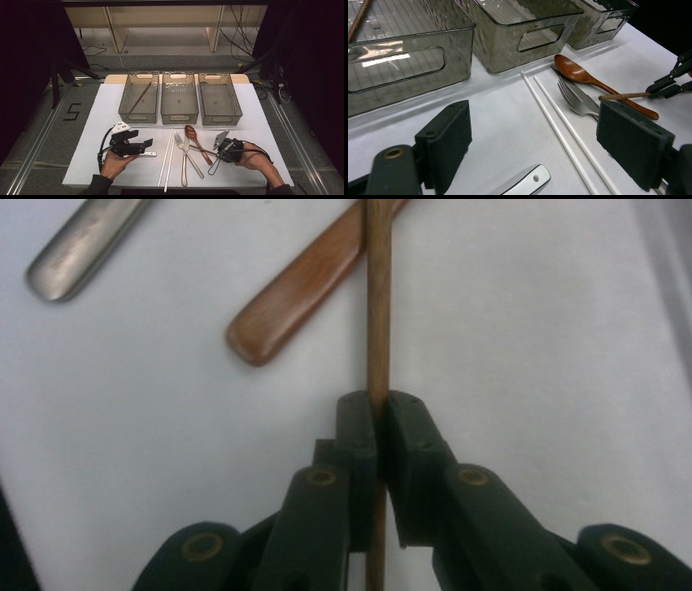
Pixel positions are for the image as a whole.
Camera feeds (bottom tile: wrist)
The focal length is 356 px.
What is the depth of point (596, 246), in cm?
12.3
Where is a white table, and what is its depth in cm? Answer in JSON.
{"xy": [530, 322], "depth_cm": 12.0}
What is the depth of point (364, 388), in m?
0.110
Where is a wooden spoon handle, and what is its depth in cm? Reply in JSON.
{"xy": [294, 292], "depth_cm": 10.4}
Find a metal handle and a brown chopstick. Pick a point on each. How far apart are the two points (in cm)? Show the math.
Metal handle: at (81, 243), depth: about 10.0 cm
Brown chopstick: at (376, 298), depth: about 9.3 cm
Gap in the image plane: about 8.5 cm
Depth gap = 10.0 - 9.3 = 0.7 cm
Distance = sqrt(gap in the image plane^2 + depth gap^2) = sqrt(8.5^2 + 0.7^2) = 8.5 cm
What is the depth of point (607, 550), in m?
0.051
